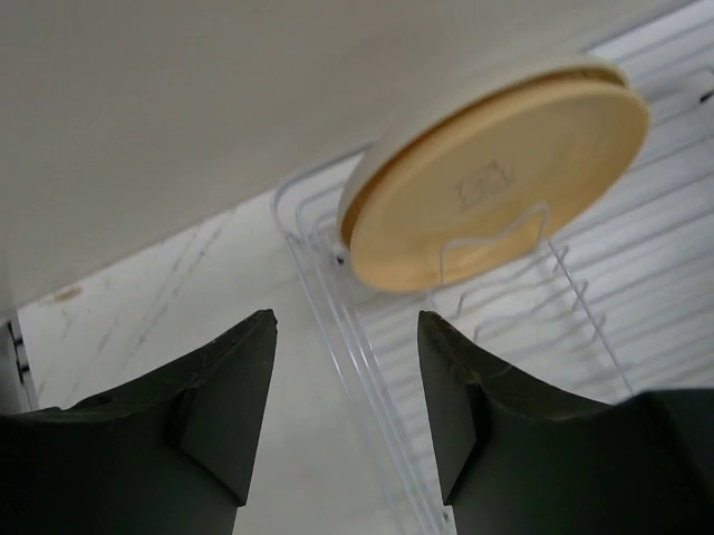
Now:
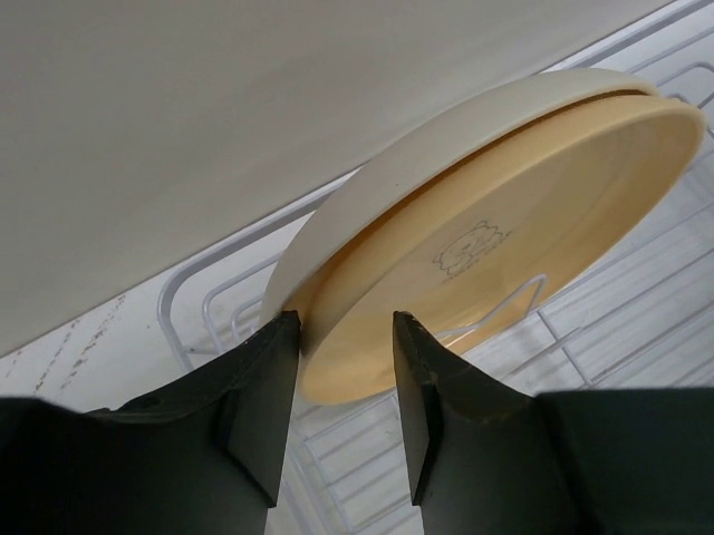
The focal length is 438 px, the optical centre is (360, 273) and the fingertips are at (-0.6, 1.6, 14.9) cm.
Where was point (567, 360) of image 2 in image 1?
[570, 286]
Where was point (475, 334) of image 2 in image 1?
[496, 254]
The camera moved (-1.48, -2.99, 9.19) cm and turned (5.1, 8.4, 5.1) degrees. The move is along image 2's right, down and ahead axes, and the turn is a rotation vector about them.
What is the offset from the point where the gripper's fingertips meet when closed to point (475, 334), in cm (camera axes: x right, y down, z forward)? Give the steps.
Match in image 1: (496, 254)
Lens distortion: small
Without the rotation = (496, 254) rotated by (-5.1, -8.4, -5.1) degrees = (428, 284)
Shift in y = 284 − 334 = -50 px
Pixels from centre = 284 − 273 = 11 px
Depth = (focal length × move down − pixels from centre × move ahead) / shift = (438 × (-2.99) − 11 × 9.19) / (-50) = (-1309.62 − 101.09) / (-50) = -1410.71 / (-50) = 28.2 cm
Right of the camera = (x − centre x) × depth / focal length = (475 − 360) × 28.2 / 438 = 7.4 cm
Down from the camera = (y − centre y) × depth / focal length = (334 − 273) × 28.2 / 438 = 3.9 cm
Offset = (right, down, depth) − fingertips = (7.4, 3.9, 28.2) − (-0.6, 1.6, 14.9) = (8.0, 2.3, 13.3) cm
Is that point where the fingertips would close? no
